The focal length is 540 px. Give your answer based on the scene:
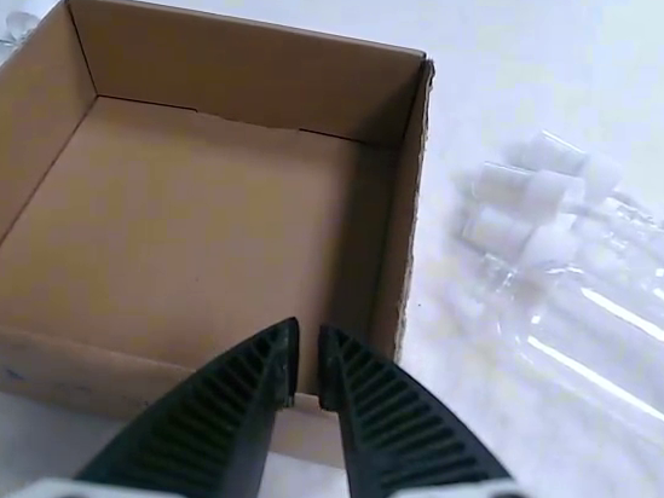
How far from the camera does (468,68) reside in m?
0.30

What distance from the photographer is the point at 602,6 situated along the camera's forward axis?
1.126ft

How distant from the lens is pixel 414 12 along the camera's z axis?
12.82 inches

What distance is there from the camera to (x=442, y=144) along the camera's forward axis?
0.27m

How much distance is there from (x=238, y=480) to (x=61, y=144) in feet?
0.66

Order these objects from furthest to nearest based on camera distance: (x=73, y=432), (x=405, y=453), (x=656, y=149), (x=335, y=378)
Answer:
(x=656, y=149), (x=73, y=432), (x=335, y=378), (x=405, y=453)

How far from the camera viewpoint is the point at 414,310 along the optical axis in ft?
0.70

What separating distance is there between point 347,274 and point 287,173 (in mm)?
59

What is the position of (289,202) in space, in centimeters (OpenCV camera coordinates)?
(-1.8, -2.0, 23.7)

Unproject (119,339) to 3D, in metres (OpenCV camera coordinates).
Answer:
(-0.077, 0.033, 0.197)

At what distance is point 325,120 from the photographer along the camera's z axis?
0.25m

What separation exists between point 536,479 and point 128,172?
20.0 cm

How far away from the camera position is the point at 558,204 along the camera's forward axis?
21.6 cm

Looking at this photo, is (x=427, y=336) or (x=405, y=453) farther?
(x=427, y=336)

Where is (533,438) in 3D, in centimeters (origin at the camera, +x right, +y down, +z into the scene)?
(7.0, 6.6, 18.8)

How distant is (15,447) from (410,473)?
0.15m

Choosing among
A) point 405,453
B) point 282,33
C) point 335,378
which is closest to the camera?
point 405,453

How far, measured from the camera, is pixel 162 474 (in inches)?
3.27

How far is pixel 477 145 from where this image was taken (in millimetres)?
267

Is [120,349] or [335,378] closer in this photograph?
[335,378]

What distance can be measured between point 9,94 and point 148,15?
6.2cm

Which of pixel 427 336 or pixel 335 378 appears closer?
pixel 335 378

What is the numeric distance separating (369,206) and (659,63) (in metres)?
0.21
